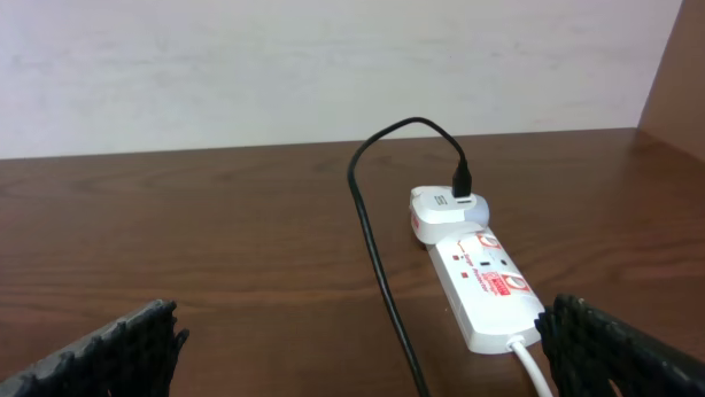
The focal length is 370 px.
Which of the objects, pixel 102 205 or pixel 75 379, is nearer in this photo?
pixel 75 379

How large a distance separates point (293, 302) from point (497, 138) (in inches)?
17.97

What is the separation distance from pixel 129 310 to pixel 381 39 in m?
0.454

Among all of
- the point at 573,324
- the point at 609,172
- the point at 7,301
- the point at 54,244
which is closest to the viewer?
the point at 573,324

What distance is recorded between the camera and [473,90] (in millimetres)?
584

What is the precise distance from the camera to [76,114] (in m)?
0.545

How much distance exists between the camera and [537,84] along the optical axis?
1.930 ft

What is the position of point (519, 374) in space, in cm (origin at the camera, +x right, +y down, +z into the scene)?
(11.6, 12.3, 25.8)

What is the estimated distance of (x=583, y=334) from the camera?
0.268 ft

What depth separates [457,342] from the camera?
11.07 inches

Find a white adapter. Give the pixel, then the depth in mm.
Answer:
(440, 207), 343 mm

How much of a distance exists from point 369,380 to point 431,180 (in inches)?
11.70

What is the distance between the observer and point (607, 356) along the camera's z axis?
7.4 cm

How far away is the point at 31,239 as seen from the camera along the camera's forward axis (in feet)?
1.351

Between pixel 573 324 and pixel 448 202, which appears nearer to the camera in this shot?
pixel 573 324

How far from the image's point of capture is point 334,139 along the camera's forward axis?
60.4 centimetres

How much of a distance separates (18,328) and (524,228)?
47.9 cm

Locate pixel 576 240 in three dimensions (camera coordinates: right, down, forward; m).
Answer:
(0.232, 0.043, 0.384)
